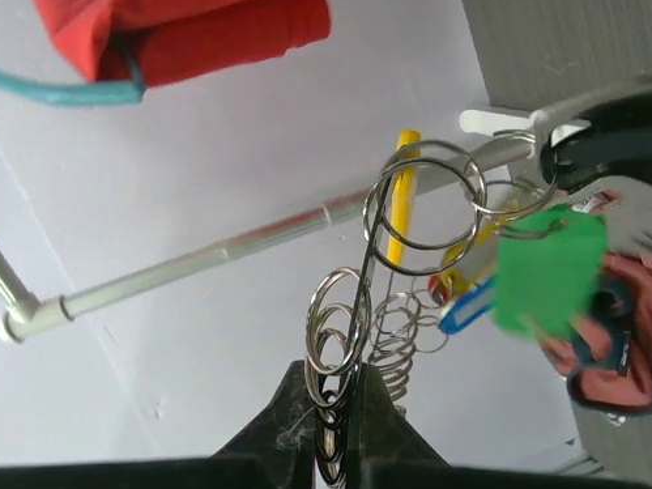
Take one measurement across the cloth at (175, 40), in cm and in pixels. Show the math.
Physical size ≈ 15.5 cm
Endpoints: (51, 40), (318, 40)
Apparent size = 318 − 51 = 267 px
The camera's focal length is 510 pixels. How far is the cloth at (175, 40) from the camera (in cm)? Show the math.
Distance = focal length × physical size / apparent size = 510 × 15.5 / 267 = 29.6 cm
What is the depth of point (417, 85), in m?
0.644
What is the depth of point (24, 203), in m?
0.616
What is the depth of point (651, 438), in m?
0.578
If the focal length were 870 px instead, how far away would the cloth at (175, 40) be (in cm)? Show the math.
Distance = focal length × physical size / apparent size = 870 × 15.5 / 267 = 50.5 cm
